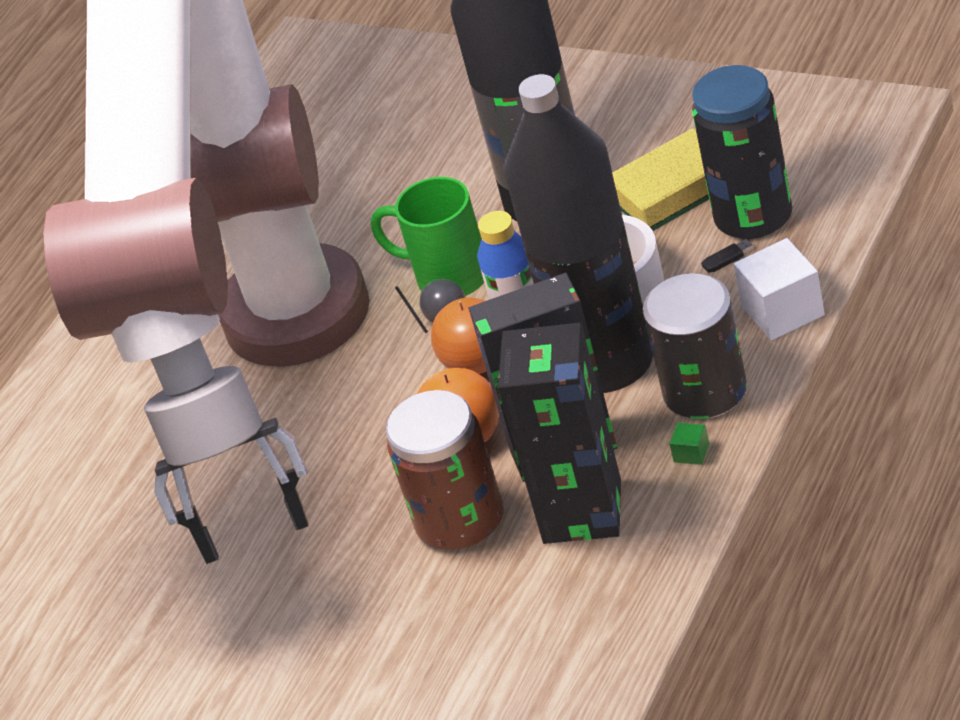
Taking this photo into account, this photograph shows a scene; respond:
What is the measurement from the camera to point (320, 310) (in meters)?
2.38

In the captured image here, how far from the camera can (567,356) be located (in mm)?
2039

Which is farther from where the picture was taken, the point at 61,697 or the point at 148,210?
the point at 61,697

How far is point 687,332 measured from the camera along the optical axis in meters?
2.15

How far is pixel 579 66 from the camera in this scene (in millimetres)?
2621

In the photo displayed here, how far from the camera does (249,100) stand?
87.97 inches

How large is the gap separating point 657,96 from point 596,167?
0.46 metres

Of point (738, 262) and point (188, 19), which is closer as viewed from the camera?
point (188, 19)

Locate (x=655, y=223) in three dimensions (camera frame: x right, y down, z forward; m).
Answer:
(0.164, -0.127, 2.408)

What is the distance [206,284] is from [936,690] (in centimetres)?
111.5

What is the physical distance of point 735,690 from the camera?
2.80 metres

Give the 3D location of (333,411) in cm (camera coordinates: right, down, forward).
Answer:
(-13.2, 4.6, 232.8)

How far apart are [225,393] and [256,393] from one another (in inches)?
13.86

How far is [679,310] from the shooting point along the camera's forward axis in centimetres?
216.4

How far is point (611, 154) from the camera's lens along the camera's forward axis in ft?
8.23

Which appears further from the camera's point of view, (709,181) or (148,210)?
(709,181)

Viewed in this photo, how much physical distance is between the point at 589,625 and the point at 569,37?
177.8 cm

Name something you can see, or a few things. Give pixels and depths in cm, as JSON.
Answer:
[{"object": "can", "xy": [695, 346], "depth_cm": 215.8}, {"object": "block", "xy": [689, 443], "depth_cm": 216.9}]
